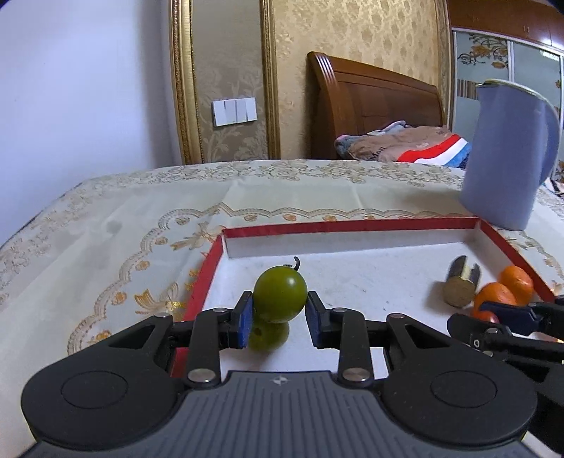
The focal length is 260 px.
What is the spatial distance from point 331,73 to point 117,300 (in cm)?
121.0

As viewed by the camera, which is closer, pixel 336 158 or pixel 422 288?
pixel 422 288

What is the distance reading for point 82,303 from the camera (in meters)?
0.212

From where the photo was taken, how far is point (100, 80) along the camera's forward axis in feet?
1.913

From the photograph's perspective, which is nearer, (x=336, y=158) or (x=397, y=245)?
(x=397, y=245)

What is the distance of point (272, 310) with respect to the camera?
0.141 metres

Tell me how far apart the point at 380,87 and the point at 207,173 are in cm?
129.3

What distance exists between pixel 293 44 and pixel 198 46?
469mm

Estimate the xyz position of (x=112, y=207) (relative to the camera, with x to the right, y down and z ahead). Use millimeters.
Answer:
(-305, -50, 413)

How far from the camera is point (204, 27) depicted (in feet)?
2.133

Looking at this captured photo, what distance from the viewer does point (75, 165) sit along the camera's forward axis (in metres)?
0.634

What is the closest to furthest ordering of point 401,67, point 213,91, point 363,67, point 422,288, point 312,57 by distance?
point 422,288 < point 213,91 < point 312,57 < point 363,67 < point 401,67

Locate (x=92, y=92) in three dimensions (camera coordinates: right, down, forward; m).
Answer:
(-0.584, -0.447, 0.585)

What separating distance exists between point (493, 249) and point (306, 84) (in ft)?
3.576

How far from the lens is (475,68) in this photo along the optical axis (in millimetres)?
2084

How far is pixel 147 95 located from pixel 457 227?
915mm

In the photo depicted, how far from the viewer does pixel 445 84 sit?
2049mm

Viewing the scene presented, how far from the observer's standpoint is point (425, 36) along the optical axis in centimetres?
159.3

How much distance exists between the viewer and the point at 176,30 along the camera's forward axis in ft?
1.932

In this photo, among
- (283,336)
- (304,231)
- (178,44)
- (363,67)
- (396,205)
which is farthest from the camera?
(363,67)

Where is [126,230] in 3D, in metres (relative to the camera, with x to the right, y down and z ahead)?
(-0.222, -0.007, 0.338)

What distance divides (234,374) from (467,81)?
3.803m

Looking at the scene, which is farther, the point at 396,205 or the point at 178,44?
the point at 178,44
